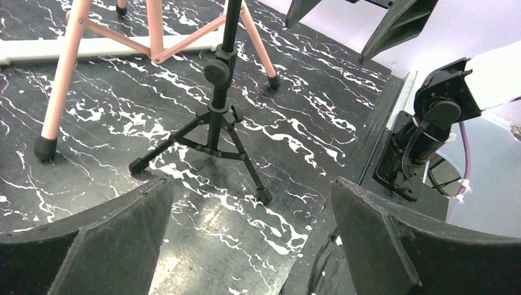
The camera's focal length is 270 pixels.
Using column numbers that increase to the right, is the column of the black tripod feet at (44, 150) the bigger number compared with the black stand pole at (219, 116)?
no
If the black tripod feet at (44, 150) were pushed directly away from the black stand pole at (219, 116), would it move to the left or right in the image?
left
